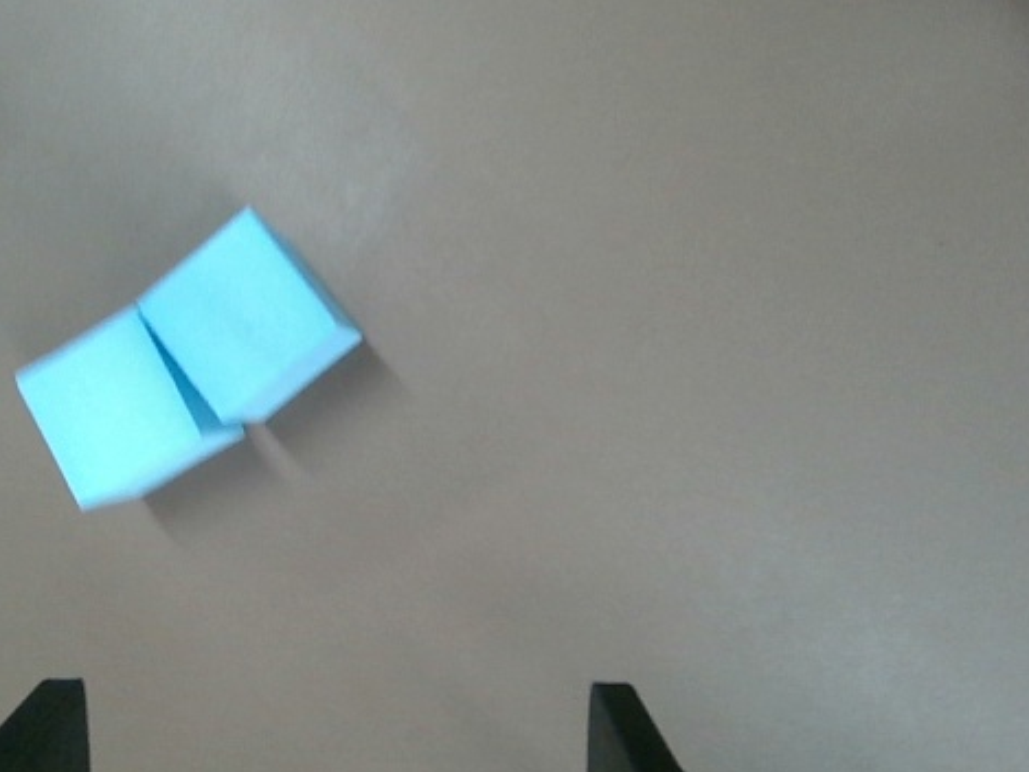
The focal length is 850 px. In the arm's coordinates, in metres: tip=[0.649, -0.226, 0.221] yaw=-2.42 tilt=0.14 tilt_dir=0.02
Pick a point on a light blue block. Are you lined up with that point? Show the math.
Light blue block: pixel (244, 316)
Going straight down, the gripper lands at: (423, 544)
Offset right in the picture ≈ -0.064 m
Offset up in the picture ≈ 0.099 m
Picture right, in the arm's axes = (cos(yaw), sin(yaw)) = (cos(-2.42), sin(-2.42)) = (-0.751, -0.661)
Picture up, in the arm's axes = (-sin(yaw), cos(yaw)) = (0.661, -0.751)
Move = offset right * picture right + offset up * picture up = -0.064 * (-0.751, -0.661) + 0.099 * (0.661, -0.751) = (0.114, -0.032) m
Goal = tip + move = (0.649, -0.226) + (0.114, -0.032) = (0.763, -0.258) m
Distance to move = sqrt(0.114^2 + (-0.032)^2) = 0.118 m
Lined up (within 0.02 m)? 0.118 >= 0.02, so no
